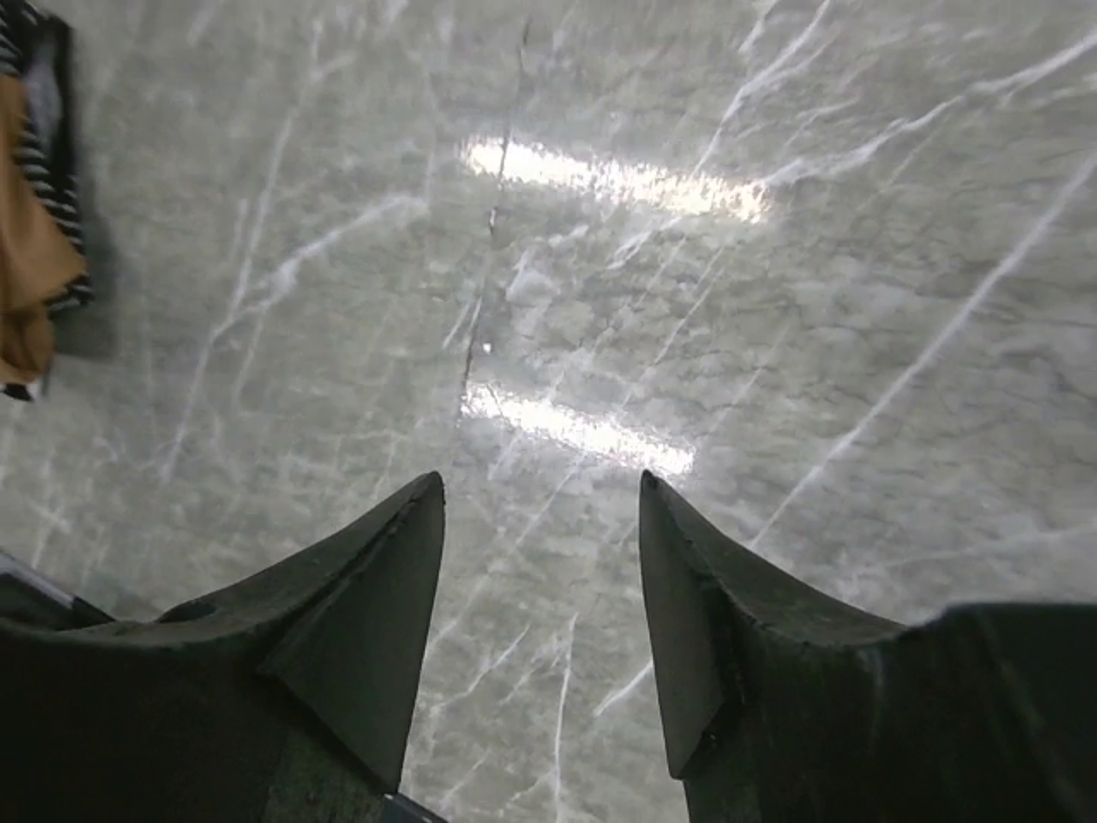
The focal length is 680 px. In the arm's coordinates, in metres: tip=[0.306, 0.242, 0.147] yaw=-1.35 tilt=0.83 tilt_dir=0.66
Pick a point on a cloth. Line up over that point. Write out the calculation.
Cloth: at (43, 273)
Where the gripper would land: (693, 412)
Gap right in the picture ≈ -0.353 m
Gap up in the picture ≈ 0.061 m
Picture right, in the arm's axes = (cos(yaw), sin(yaw)) = (cos(-1.35), sin(-1.35)) = (0.219, -0.976)
Picture up, in the arm's axes = (-sin(yaw), cos(yaw)) = (0.976, 0.219)
Move = gap right × picture right + gap up × picture up = -0.353 × (0.219, -0.976) + 0.061 × (0.976, 0.219) = (-0.018, 0.358) m
Target = tip + move = (0.306, 0.242) + (-0.018, 0.358) = (0.288, 0.600) m
Length of the move = √((-0.018)² + 0.358²) = 0.358 m
Lined up already (within 0.02 m)? 0.358 ≥ 0.02, so no
